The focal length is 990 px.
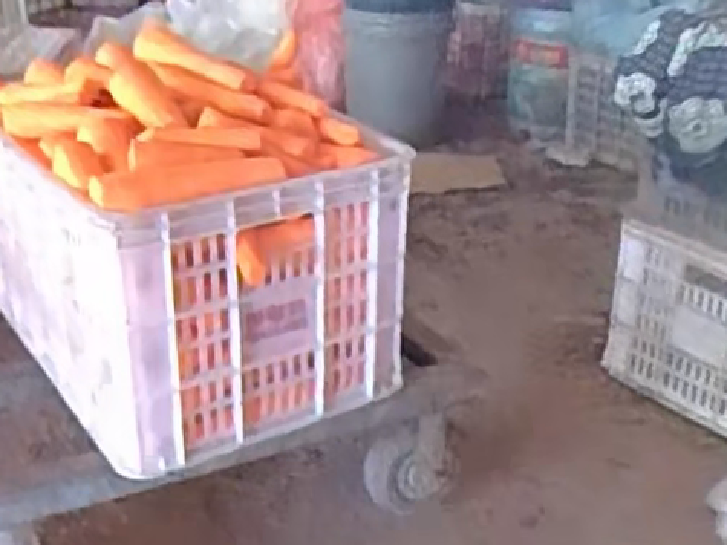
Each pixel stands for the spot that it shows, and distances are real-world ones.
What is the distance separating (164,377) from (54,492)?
0.172 m

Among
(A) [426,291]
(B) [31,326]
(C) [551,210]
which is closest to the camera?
(B) [31,326]

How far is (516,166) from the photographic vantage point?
2.484 meters

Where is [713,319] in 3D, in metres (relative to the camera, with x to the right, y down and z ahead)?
(0.486, 0.065, 1.365)

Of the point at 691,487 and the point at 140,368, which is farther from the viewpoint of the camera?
the point at 691,487

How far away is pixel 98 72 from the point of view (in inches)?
42.95

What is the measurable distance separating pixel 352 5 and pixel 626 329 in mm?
1324

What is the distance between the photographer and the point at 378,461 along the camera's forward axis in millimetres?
1203

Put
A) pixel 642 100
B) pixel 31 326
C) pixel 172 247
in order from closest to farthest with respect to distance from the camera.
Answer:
pixel 172 247, pixel 31 326, pixel 642 100

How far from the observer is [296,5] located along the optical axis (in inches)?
101.75

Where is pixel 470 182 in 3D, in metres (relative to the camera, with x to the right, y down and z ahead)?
(0.248, -0.207, 2.279)

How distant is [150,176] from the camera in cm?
88.8

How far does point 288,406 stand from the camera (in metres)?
1.020

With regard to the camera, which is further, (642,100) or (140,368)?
(642,100)

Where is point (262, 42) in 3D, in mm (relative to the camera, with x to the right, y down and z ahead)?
(-283, -646, 2767)

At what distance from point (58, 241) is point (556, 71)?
6.225 ft

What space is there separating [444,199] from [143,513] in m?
1.134

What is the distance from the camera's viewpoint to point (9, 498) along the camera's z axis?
3.134 feet

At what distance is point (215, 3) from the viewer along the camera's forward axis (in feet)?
9.300

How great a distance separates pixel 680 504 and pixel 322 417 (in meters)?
0.532

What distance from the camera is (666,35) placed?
49.14 inches

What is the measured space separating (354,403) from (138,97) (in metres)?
0.395

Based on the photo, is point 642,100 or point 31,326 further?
point 642,100
